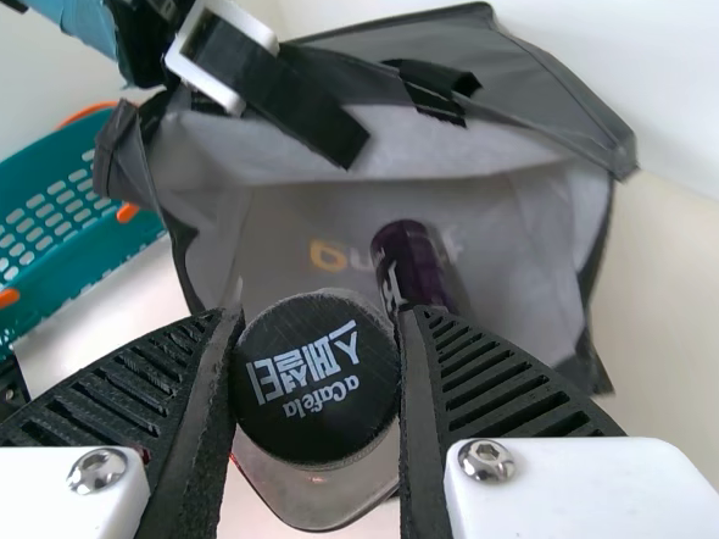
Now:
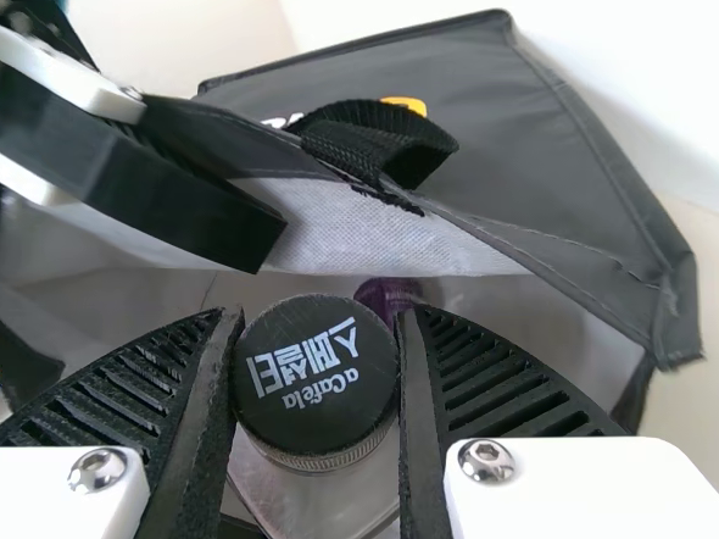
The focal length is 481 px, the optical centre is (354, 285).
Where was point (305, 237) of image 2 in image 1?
[378, 149]
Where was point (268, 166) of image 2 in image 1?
[359, 96]
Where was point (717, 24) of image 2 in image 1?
[647, 20]
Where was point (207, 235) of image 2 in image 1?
[324, 139]
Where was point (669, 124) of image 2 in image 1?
[614, 97]
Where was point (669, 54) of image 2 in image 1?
[614, 41]
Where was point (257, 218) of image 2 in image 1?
[353, 131]
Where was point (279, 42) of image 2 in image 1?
[271, 26]
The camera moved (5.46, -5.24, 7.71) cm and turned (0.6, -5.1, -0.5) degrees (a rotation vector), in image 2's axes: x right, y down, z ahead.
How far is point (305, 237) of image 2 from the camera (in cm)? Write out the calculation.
Match in image 1: (378, 149)
Lens distortion: small
Corrected for the turn = (378, 149) rotated by (-0.6, 5.1, 0.5) degrees = (422, 154)
Disparity in x = 422 - 305 = 117 px
Pixels from centre = 422 - 354 = 68 px
Depth = (focal length * move right - pixels from centre * move ahead) / disparity = (481 * 5.46 - 68 * 7.71) / 117 = (2626.26 - 524.28) / 117 = 2101.98 / 117 = 18.0 cm
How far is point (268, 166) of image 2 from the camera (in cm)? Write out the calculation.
Match in image 1: (359, 96)
Lens distortion: small
Corrected for the turn = (359, 96) rotated by (-0.6, 5.1, 0.5) degrees = (403, 101)
Disparity in x = 403 - 268 = 135 px
Pixels from centre = 403 - 354 = 49 px
Depth = (focal length * move right - pixels from centre * move ahead) / disparity = (481 * 5.46 - 49 * 7.71) / 135 = (2626.26 - 377.79) / 135 = 2248.47 / 135 = 16.7 cm
